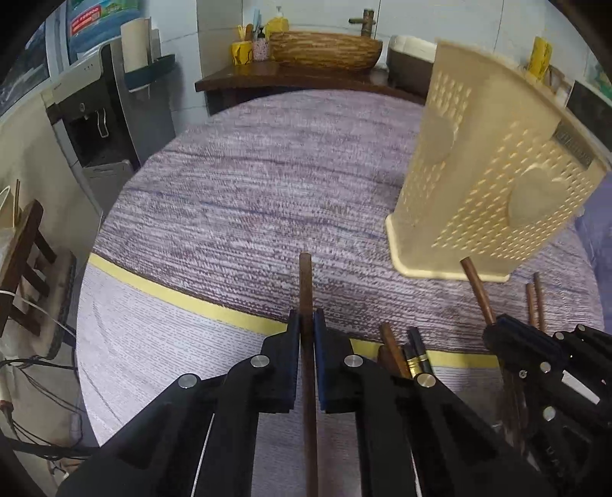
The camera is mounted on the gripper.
- Report the depth value at the surface at (178, 195). (Unit: millimetres) Reply in plain English.
- It's about 203 millimetres away.
- What's the camera depth reading for the surface at (170, 280), in millimetres? Reply in plain English.
- Its depth is about 154 millimetres.
- I'm checking: the surface at (308, 142) further than 200 millimetres from the camera? Return a boolean.
- True
